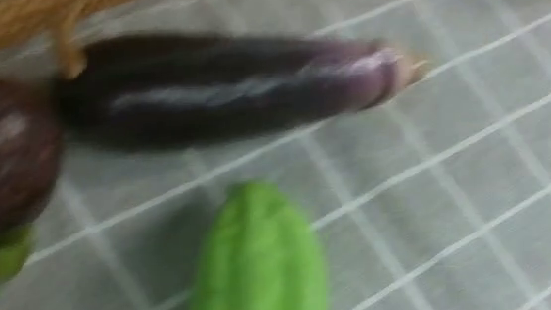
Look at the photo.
the long purple eggplant @ (171, 91) longest visible dimension (centimetres) = 13.9
object width the long purple eggplant @ (171, 91) (centimetres) = 3.7
